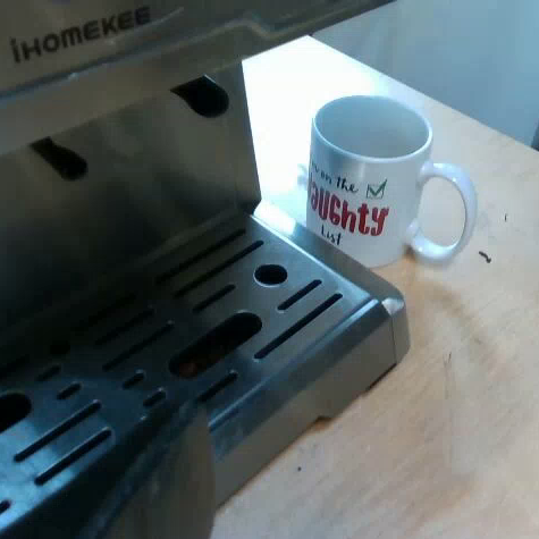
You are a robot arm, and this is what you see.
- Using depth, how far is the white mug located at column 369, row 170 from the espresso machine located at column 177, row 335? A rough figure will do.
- About 16 cm
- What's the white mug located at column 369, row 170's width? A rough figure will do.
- About 11 cm
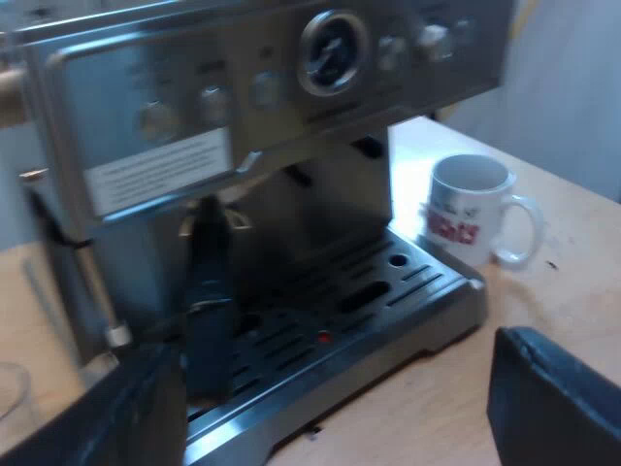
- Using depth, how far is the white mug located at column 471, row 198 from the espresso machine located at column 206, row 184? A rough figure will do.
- About 32 cm
